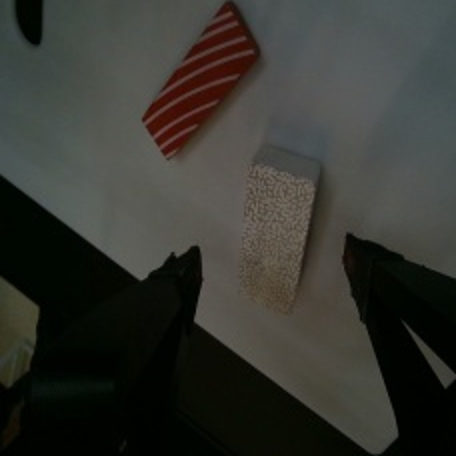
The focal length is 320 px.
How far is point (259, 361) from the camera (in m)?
0.251
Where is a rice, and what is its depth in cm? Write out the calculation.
Location: (279, 227)
Edges: (245, 223), (306, 234)
Apparent size = √((306 − 245)² + (234 − 223)²) = 62 px
Actual size ≈ 3.6 cm
Distance from the camera = focal length × actual size / apparent size = 320 × 3.6 / 62 = 18.6 cm
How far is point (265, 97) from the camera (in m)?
0.180
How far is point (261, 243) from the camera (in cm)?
18.7
